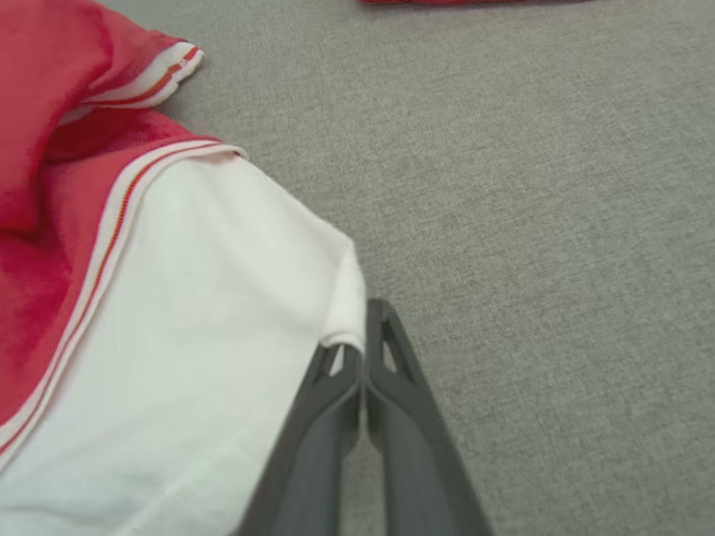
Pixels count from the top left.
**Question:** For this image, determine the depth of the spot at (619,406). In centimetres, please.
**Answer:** The camera is 13.0 centimetres from the spot at (619,406).

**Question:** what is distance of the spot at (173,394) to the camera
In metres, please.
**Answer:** I'd estimate 0.122 metres.

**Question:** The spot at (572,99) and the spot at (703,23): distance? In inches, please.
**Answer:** Close to 3.7 inches.

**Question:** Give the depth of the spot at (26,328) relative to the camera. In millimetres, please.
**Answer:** 148 millimetres.

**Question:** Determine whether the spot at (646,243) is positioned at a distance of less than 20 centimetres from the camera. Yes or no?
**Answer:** yes

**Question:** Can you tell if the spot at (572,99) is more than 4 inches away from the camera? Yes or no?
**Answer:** yes

